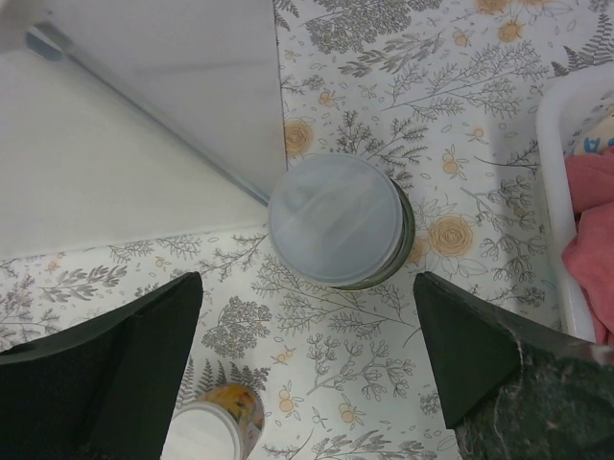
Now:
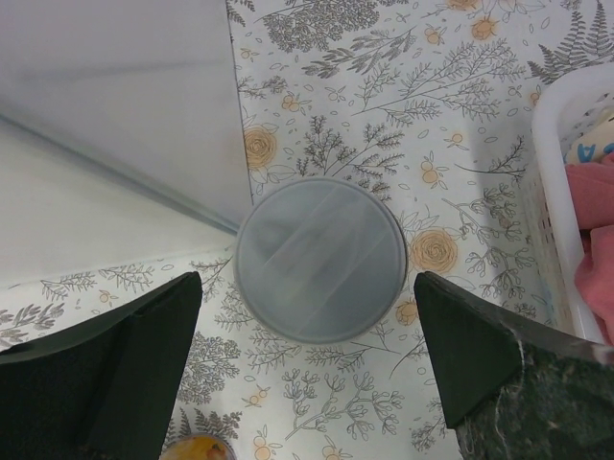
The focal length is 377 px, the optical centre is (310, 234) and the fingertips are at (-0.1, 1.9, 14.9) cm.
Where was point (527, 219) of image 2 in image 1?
[541, 210]
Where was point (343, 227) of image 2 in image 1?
[353, 193]
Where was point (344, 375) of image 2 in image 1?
[362, 342]
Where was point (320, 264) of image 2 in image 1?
[332, 221]
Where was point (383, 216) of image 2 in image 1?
[387, 186]
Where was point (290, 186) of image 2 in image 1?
[314, 160]
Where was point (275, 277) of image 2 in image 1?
[295, 233]
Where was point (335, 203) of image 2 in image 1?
[348, 173]
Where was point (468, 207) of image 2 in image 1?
[485, 196]
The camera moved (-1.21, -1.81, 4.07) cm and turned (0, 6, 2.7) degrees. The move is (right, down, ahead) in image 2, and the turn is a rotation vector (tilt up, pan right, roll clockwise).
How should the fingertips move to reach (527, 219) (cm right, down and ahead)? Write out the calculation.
Match in image 1: (541, 210)
Lens distortion: small
Corrected for the turn = (541, 210) rotated by (0, -6, -2.7) degrees = (489, 202)
Disparity in x = 489 - 527 = -38 px
Pixels from centre = 489 - 310 = 179 px
Depth = (focal length · move right - pixels from centre · move ahead) / disparity = (377 · (-1.21) - 179 · 4.07) / (-38) = (-456.17 - 728.53) / (-38) = -1184.7 / (-38) = 31.2 cm
Right of the camera ≈ 18.2 cm
Down from the camera ≈ -1.2 cm
From the fingertips = (right, down, depth) - fingertips = (18.2, -1.2, 31.2) - (-0.1, 1.9, 14.9) = (18.3, -3.1, 16.3) cm
Between the fingers? no
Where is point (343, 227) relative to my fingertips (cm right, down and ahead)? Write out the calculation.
Match in image 1: (353, 193)
Lens distortion: small
Corrected for the turn = (353, 193) rotated by (0, -6, -2.7) degrees = (311, 192)
Disparity in y = 192 - 227 = -35 px
Pixels from centre = 192 - 234 = -42 px
Depth = (focal length · move down - pixels from centre · move ahead) / disparity = (377 · (-1.81) - (-42) · 4.07) / (-35) = (-682.37 - (-170.94)) / (-35) = -511.43 / (-35) = 14.6 cm
Right of the camera = (x - centre x) · depth / focal length = (343 - 310) · 14.6 / 377 = 1.3 cm
Down from the camera = (y - centre y) · depth / focal length = (227 - 234) · 14.6 / 377 = -0.3 cm
From the fingertips = (right, down, depth) - fingertips = (1.3, -0.3, 14.6) - (-0.1, 1.9, 14.9) = (1.4, -2.2, -0.3) cm
Between the fingers? maybe
